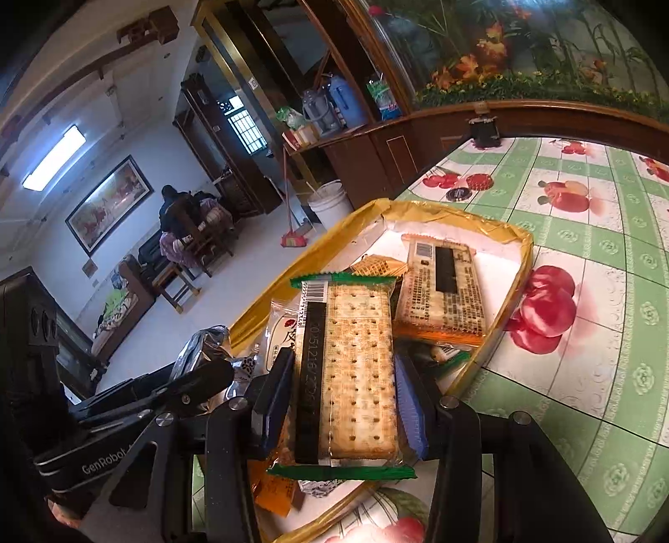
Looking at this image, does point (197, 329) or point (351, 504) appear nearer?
point (351, 504)

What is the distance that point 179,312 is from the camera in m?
2.52

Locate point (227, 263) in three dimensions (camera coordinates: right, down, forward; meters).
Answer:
(-1.341, -0.283, 2.829)

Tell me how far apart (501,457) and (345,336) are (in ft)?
0.27

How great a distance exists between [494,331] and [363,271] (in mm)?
97

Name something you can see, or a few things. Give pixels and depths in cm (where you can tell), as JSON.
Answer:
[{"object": "green checked fruit-print cloth", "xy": [606, 292]}, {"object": "green-edged cracker packet", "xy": [355, 368], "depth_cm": 10.7}, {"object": "yellow tray", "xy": [518, 267]}, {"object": "white wrapped snack", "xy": [284, 334], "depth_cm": 17.4}]

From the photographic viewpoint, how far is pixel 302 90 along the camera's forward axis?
159.5 centimetres

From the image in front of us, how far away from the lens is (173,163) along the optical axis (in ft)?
11.41

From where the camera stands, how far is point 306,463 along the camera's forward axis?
0.08 meters

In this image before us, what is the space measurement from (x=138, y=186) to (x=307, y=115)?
3864mm

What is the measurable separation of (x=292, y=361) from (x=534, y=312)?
0.17m

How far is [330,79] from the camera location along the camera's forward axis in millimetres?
1214

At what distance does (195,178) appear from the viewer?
12.576 ft

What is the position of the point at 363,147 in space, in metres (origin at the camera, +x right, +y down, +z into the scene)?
(0.125, -0.776, 1.274)

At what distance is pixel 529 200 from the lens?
0.23 m

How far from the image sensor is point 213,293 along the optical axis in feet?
7.92

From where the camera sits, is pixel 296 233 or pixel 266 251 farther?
pixel 266 251
